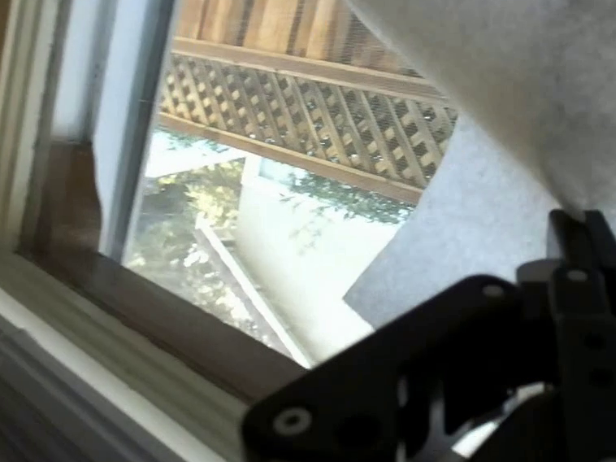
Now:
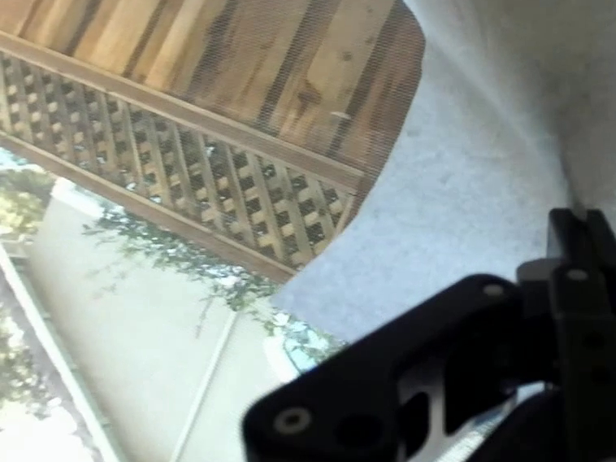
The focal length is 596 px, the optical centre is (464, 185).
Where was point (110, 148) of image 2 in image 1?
[288, 121]
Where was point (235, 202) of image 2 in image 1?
[403, 150]
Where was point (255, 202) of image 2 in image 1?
[421, 146]
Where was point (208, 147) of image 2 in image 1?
[371, 103]
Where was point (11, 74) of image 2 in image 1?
[198, 73]
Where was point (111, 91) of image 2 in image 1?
[280, 70]
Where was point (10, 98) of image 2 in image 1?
[201, 95]
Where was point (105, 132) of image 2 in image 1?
[281, 108]
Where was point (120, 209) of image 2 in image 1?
[306, 174]
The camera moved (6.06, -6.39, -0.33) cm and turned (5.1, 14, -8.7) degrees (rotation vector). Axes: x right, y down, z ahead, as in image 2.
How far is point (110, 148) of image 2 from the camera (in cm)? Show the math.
In image 1: (288, 121)
Lens distortion: small
With the camera's turn undone = (288, 121) rotated by (-5.1, -14, 8.7) degrees = (126, 130)
Parallax in y = 130 − 148 = -18 px
Pixels from centre = 130 − 185 = -55 px
Depth = (focal length × move down − pixels from centre × move ahead) ÷ parallax = (596 × (-6.39) − (-55) × (-0.33)) ÷ (-18) = (-3808.44 − 18.15) ÷ (-18) = -3826.59 ÷ (-18) = 212.6 cm
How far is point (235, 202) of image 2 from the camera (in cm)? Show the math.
In image 1: (403, 150)
Lens distortion: small
With the camera's turn undone = (403, 150) rotated by (-5.1, -14, 8.7) degrees = (252, 182)
Parallax in y = 182 − 202 = -20 px
Pixels from centre = 182 − 185 = -3 px
Depth = (focal length × move down − pixels from centre × move ahead) ÷ parallax = (596 × (-6.39) − (-3) × (-0.33)) ÷ (-20) = (-3808.44 − 0.99) ÷ (-20) = -3809.43 ÷ (-20) = 190.5 cm
